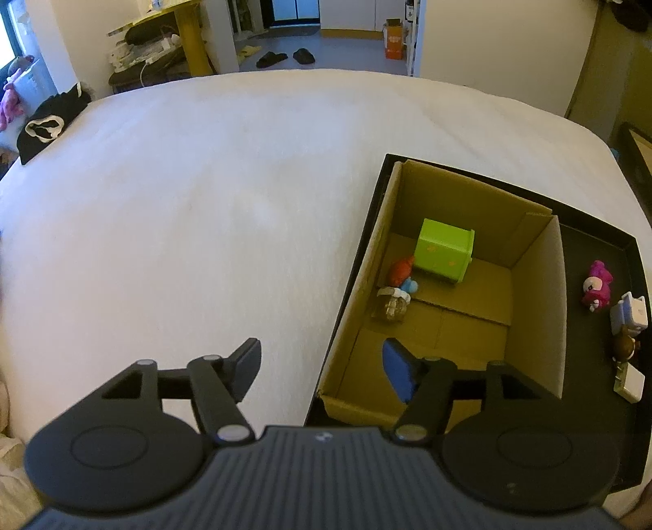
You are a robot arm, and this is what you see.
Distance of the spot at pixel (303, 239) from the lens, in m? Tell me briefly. In this image, the depth of the spot at pixel (303, 239) is roughly 0.324m.
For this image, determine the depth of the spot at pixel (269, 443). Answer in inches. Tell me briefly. The camera is separated from the spot at pixel (269, 443) by 2.2in.
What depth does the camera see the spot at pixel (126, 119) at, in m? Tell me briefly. Relative to the camera, the spot at pixel (126, 119) sits at a depth of 0.564m.
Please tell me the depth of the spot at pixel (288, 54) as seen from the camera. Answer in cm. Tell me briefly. From the viewpoint of this photo, the spot at pixel (288, 54) is 181.3cm away.
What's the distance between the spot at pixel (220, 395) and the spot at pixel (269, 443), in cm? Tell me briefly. The spot at pixel (220, 395) and the spot at pixel (269, 443) sit about 2.6cm from each other.
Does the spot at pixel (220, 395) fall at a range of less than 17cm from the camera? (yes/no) yes
